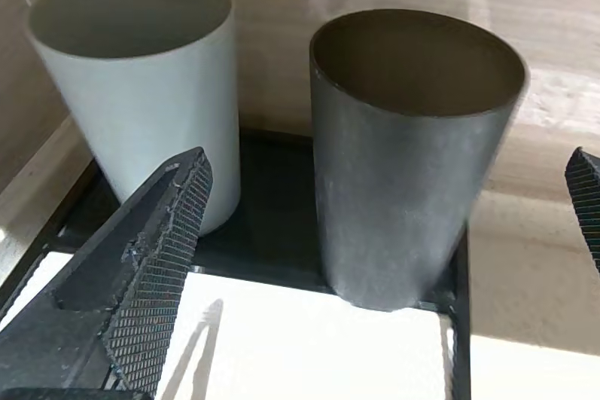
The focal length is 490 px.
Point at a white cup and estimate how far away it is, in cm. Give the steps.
Location: (139, 86)
Edge pixels: (65, 103), (237, 98)
Apparent span = sqrt((237 - 65)^2 + (103 - 98)^2) = 172 px
Real span: about 6.6 cm
Depth = focal length * real span / apparent span = 490 * 6.6 / 172 = 18.8 cm
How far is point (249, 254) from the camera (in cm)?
24.4
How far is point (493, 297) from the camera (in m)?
0.32
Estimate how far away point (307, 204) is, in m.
0.27
